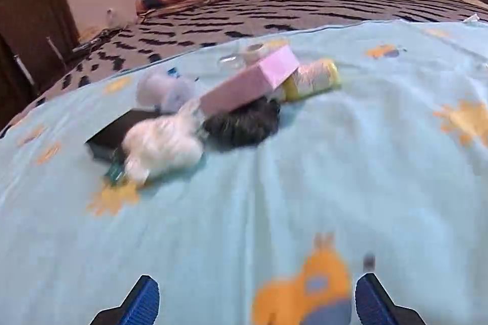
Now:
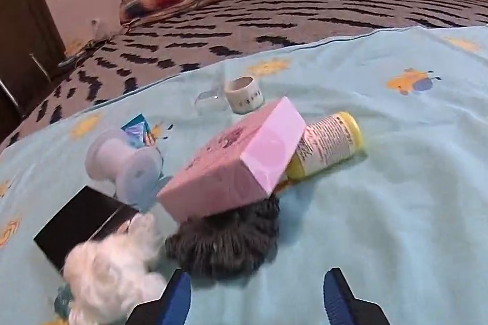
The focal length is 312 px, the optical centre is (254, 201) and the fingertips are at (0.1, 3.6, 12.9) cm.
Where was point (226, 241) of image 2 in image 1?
[245, 119]
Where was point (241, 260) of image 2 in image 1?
[255, 130]
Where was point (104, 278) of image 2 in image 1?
[161, 133]
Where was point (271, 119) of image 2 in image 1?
[277, 53]
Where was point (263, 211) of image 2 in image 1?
[270, 107]
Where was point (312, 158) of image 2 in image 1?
[303, 83]
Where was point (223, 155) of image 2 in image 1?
[246, 69]
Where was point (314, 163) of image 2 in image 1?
[304, 86]
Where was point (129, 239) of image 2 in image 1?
[178, 117]
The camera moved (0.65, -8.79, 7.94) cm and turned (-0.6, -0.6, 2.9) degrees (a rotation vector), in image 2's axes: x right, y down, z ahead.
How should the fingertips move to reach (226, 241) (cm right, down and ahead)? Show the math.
Same point in image 1: (245, 119)
Lens distortion: small
Without the rotation = (245, 119) rotated by (0.6, 0.6, -2.9) degrees = (244, 116)
Parallax in y = 116 − 241 = -125 px
Pixels from centre = 116 − 201 = -85 px
Depth = (focal length × move down − pixels from centre × move ahead) / parallax = (312 × (-8.79) − (-85) × 7.94) / (-125) = (-2742.48 − (-674.9)) / (-125) = -2067.58 / (-125) = 16.5 cm
Right of the camera = (x − centre x) × depth / focal length = (226 − 254) × 16.5 / 312 = -1.5 cm
Down from the camera = (y − centre y) × depth / focal length = (241 − 201) × 16.5 / 312 = 2.1 cm
From the fingertips = (right, down, depth) − fingertips = (-1.5, 2.1, 16.5) − (0.1, 3.6, 12.9) = (-1.6, -1.5, 3.6) cm
If I closed now, would that point be between the fingertips? no
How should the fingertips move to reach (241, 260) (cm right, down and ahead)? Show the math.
Same point in image 1: (255, 130)
Lens distortion: small
Without the rotation = (255, 130) rotated by (0.6, 0.6, -2.9) degrees = (255, 127)
Parallax in y = 127 − 260 = -133 px
Pixels from centre = 127 − 201 = -74 px
Depth = (focal length × move down − pixels from centre × move ahead) / parallax = (312 × (-8.79) − (-74) × 7.94) / (-133) = (-2742.48 − (-587.56)) / (-133) = -2154.92 / (-133) = 16.2 cm
Right of the camera = (x − centre x) × depth / focal length = (241 − 254) × 16.2 / 312 = -0.7 cm
Down from the camera = (y − centre y) × depth / focal length = (260 − 201) × 16.2 / 312 = 3.1 cm
From the fingertips = (right, down, depth) − fingertips = (-0.7, 3.1, 16.2) − (0.1, 3.6, 12.9) = (-0.8, -0.5, 3.3) cm
If I closed now, would that point be between the fingertips? no
